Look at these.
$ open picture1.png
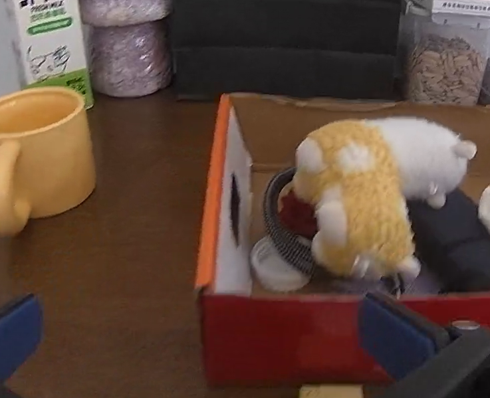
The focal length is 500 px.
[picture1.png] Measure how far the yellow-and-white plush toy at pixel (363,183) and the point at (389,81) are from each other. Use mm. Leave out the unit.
321

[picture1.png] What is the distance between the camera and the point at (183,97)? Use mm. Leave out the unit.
571

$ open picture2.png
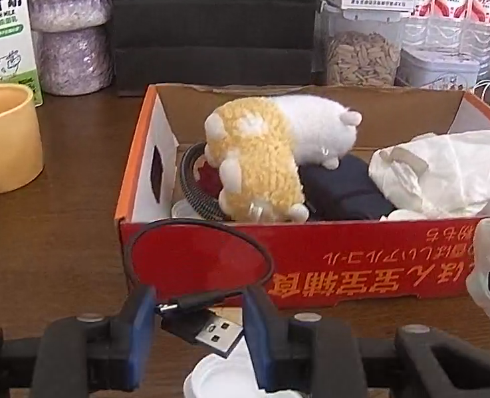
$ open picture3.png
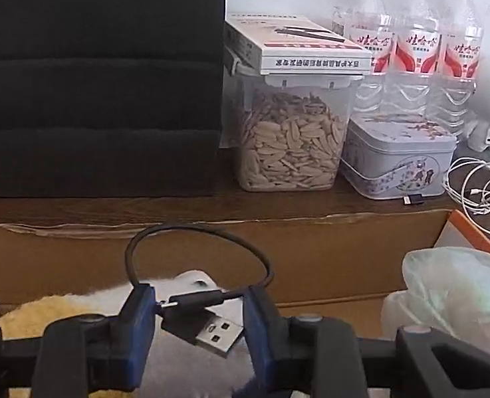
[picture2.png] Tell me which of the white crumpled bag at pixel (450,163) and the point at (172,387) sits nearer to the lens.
point at (172,387)

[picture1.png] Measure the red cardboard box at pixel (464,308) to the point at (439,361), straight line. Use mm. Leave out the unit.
144

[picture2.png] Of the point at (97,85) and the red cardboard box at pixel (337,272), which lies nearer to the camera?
red cardboard box at pixel (337,272)

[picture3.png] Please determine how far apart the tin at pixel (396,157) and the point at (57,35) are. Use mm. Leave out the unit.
324

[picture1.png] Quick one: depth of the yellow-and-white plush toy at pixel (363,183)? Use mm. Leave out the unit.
273

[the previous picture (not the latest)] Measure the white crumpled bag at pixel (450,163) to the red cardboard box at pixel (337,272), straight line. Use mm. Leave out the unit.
125

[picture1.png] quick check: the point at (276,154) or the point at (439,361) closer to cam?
point at (439,361)

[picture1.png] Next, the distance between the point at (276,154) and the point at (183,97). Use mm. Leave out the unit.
194

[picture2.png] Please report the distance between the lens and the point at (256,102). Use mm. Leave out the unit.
360

